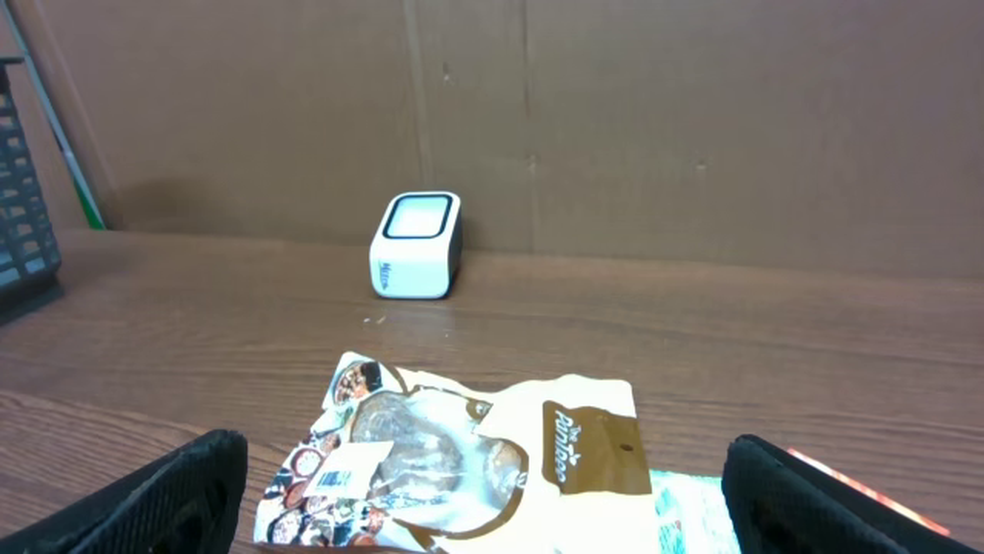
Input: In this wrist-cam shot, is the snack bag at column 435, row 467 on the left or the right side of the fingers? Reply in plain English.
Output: With respect to the fingers, the snack bag at column 435, row 467 is located on the left.
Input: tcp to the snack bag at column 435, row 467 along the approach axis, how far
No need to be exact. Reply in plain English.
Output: In the pointing direction, the distance still to close between the jaws and the snack bag at column 435, row 467 is 16 cm.
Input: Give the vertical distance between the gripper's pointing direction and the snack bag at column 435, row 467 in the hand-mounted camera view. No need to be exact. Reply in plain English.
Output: In gripper coordinates, the vertical delta from the gripper's pointing axis to the snack bag at column 435, row 467 is 16 cm down.
